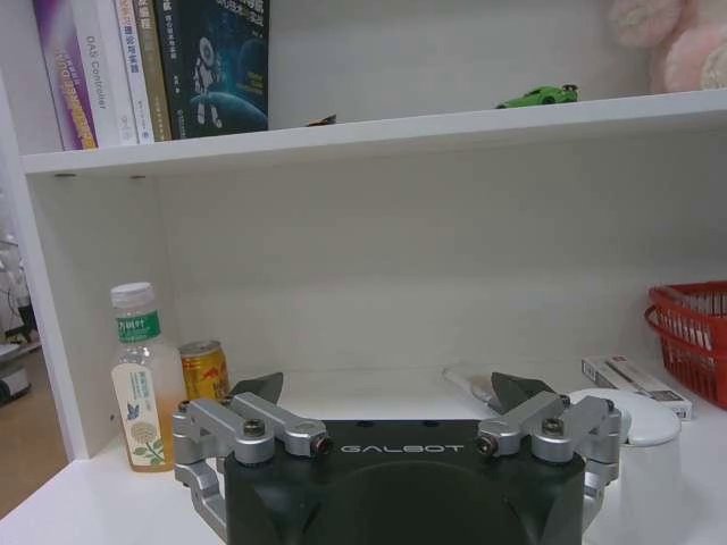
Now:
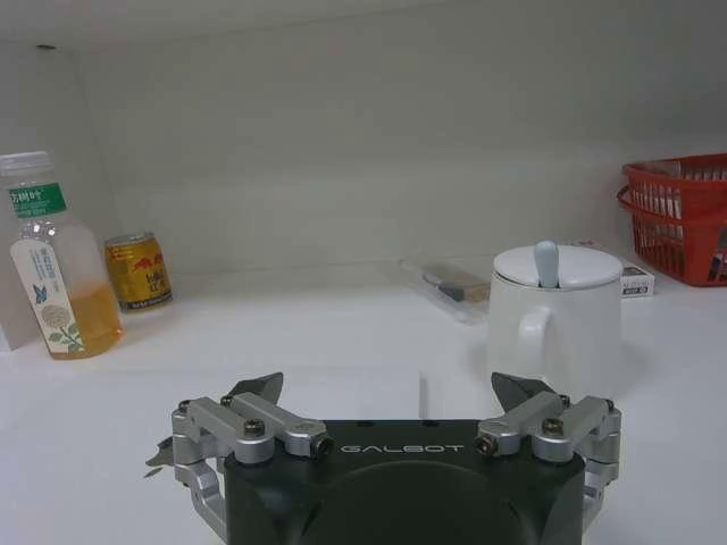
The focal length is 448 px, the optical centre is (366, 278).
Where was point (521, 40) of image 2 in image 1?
[554, 180]
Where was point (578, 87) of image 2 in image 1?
[605, 220]
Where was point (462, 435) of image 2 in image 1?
on the gripper
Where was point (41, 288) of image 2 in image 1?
[134, 407]
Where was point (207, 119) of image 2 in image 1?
[270, 237]
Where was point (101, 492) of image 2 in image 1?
out of view
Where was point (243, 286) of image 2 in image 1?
[297, 391]
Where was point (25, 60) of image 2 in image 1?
[122, 191]
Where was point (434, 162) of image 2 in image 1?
[476, 280]
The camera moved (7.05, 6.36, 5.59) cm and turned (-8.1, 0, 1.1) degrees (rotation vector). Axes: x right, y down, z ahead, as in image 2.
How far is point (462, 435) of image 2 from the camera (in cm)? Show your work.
Same point in image 1: it moves with the camera, so can't triangulate
Depth ≈ 13.4 cm
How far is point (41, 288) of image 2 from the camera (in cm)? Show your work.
Same point in image 1: (134, 407)
Lens distortion: small
Without the rotation = (134, 407) rotated by (8.1, 0, -1.1) degrees = (143, 345)
Disparity in x = 143 − 41 = 102 px
Pixels from centre = 143 − 366 = -223 px
Depth = (focal length × move right − pixels from centre × move ahead) ÷ disparity = (448 × 7.05 − (-223) × 5.59) ÷ 102 = (3158.4 − (-1246.57)) ÷ 102 = 4404.97 ÷ 102 = 43.2 cm
